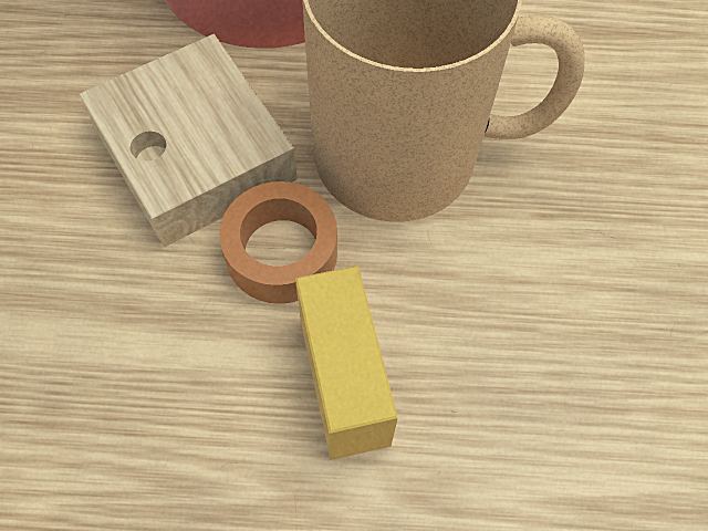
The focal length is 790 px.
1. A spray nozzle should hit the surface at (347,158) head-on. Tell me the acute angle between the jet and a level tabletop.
roughly 1°
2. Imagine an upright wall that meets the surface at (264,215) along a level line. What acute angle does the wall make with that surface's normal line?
roughly 90°
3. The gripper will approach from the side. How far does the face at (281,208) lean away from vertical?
roughly 0°
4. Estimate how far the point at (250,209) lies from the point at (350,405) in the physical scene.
roughly 0.103m
